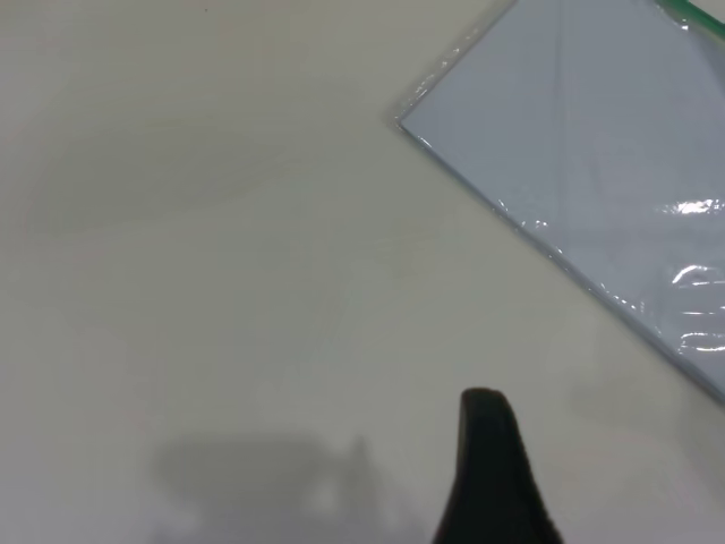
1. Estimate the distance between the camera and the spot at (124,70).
Depth: 47.6 centimeters.
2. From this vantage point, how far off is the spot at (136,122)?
46.8 centimeters or so.
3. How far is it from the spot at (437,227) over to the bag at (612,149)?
approx 14.2 centimeters
